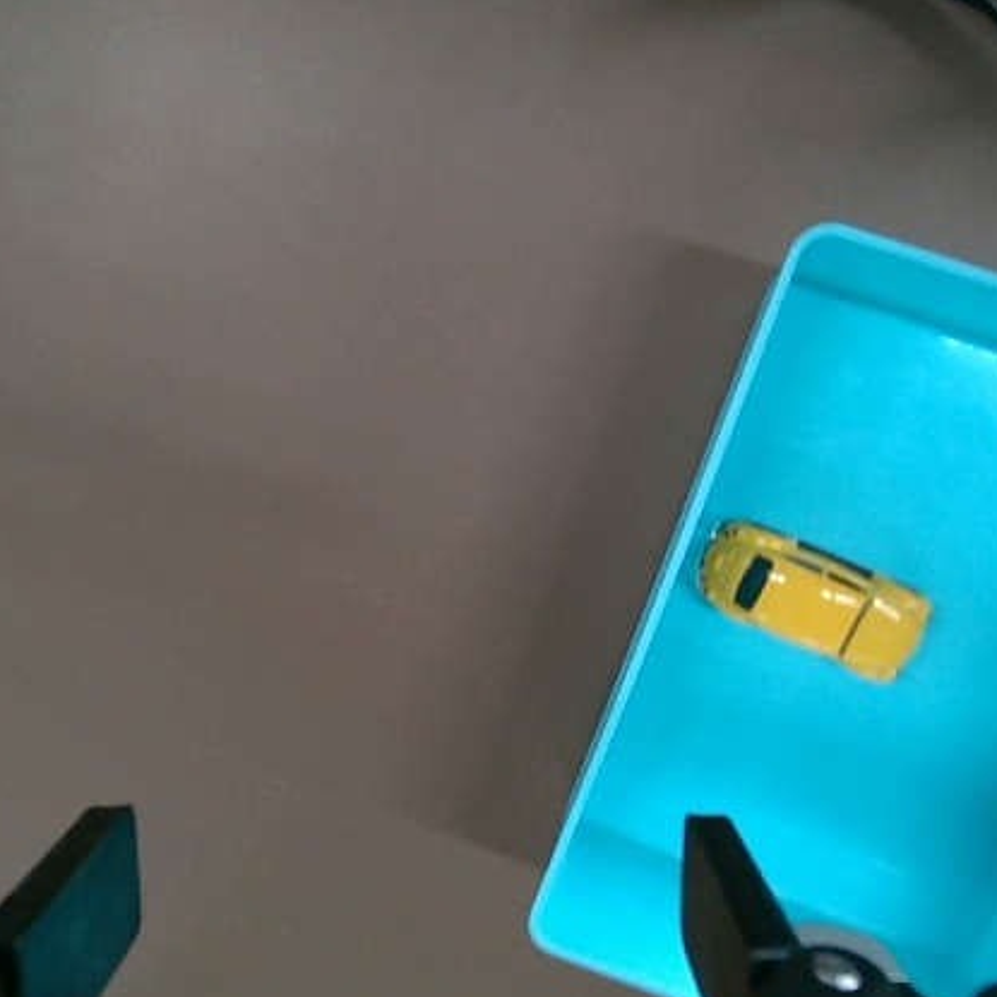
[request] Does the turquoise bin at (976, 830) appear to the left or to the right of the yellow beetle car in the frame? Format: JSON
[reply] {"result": "right"}
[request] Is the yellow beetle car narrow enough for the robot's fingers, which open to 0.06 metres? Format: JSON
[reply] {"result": true}
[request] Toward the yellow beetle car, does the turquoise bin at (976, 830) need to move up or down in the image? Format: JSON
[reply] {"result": "up"}
